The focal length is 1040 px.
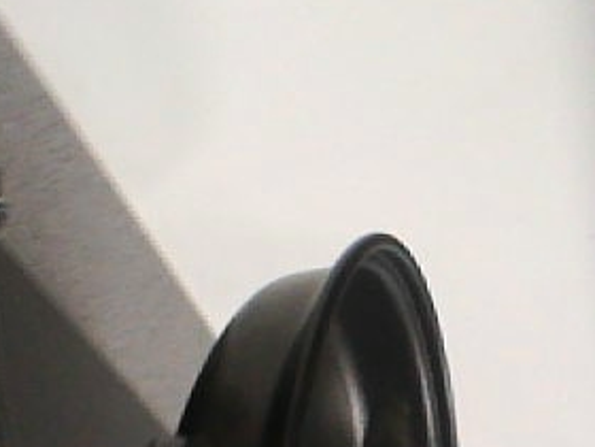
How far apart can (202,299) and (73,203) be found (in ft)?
0.481

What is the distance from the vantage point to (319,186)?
523mm

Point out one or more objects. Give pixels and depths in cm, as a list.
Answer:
- pan [349,362]: 22.0 cm

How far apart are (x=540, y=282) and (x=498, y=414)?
6.08 inches

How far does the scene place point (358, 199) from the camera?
0.530 meters

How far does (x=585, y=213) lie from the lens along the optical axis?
53.1cm

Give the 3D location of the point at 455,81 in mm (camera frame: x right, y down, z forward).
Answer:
(70, -62, 464)

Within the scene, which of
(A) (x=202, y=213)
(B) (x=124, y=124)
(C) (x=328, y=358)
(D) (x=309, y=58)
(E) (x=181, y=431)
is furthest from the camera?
(A) (x=202, y=213)

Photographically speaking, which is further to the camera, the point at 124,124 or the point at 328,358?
the point at 124,124

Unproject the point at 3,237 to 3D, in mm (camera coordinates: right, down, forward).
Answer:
(-115, 6, 407)

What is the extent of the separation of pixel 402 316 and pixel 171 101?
273 mm

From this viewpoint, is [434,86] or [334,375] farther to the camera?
[434,86]

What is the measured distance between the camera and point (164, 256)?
1.879 feet

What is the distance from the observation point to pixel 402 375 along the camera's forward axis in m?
0.233

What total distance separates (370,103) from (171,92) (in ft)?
0.298

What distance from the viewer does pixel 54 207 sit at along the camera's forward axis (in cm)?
45.7

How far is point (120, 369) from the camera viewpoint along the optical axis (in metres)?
0.489

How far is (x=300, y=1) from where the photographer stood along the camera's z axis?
1.421ft
